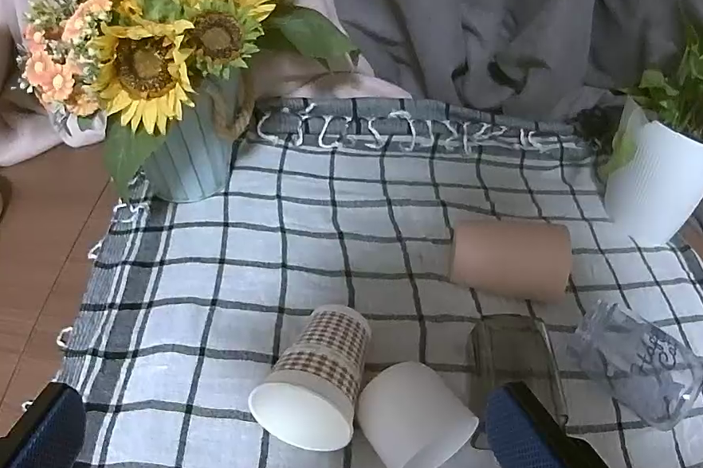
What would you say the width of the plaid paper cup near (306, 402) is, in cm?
5.8 centimetres.
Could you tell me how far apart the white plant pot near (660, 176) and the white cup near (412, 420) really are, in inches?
15.7 inches.
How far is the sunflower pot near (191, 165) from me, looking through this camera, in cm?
51.0 centimetres.
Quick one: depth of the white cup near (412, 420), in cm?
28.7 centimetres.
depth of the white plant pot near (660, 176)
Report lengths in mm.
414 millimetres.
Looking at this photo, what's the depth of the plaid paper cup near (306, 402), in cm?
30.2 centimetres.
